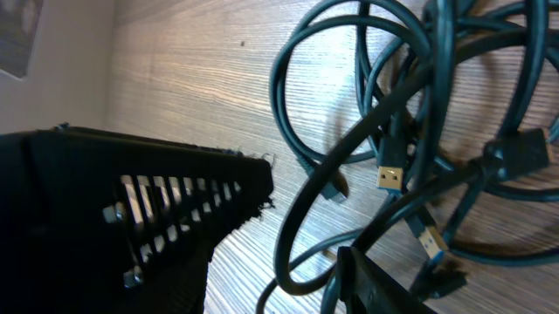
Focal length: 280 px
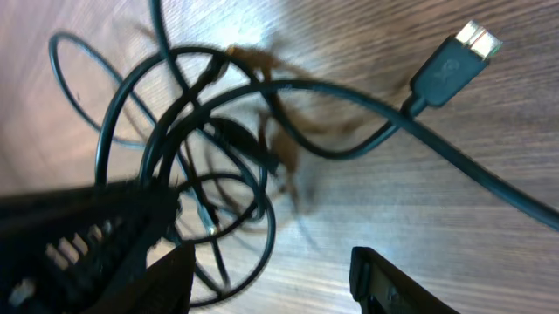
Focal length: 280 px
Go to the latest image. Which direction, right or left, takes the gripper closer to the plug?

Right.

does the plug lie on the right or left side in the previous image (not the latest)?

Right.

